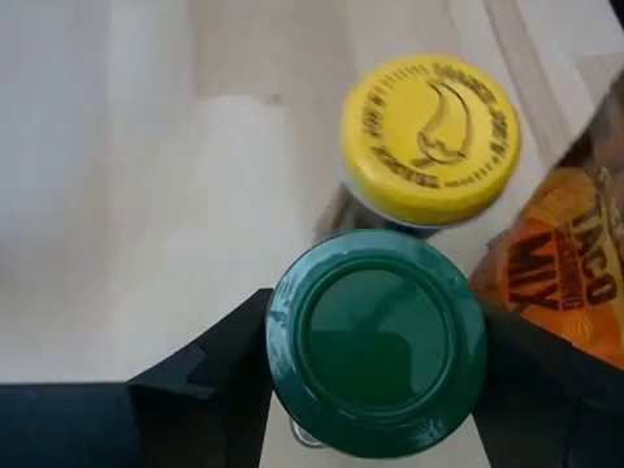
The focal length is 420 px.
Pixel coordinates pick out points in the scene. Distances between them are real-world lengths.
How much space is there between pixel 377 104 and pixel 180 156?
0.141 m

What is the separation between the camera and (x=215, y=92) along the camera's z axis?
0.238m

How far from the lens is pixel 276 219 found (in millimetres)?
215

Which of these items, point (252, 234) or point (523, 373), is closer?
point (523, 373)

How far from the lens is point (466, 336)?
8.0cm

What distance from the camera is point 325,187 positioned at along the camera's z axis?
0.223 m

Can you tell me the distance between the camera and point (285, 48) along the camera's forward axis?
25.2 centimetres

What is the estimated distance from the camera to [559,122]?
0.811 ft

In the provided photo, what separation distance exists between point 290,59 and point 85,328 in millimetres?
182

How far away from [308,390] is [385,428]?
1.5 centimetres

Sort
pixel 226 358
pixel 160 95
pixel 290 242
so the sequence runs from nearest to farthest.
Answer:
pixel 226 358 < pixel 290 242 < pixel 160 95

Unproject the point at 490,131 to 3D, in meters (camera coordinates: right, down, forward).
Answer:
(0.047, -0.027, 0.110)

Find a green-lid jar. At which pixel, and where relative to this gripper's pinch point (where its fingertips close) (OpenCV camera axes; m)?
(376,341), offset (0.001, 0.000, -0.029)

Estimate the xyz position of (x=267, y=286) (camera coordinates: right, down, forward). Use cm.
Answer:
(-2.2, 2.5, 20.3)

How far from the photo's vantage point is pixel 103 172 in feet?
0.714

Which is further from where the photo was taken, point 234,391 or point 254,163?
point 254,163

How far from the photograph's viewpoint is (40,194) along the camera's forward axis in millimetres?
211

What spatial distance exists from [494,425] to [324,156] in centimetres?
17.0

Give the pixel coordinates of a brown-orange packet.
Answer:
[579,281]

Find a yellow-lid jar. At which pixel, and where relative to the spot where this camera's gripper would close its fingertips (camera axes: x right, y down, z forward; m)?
[429,137], offset (0.020, -0.045, 0.000)
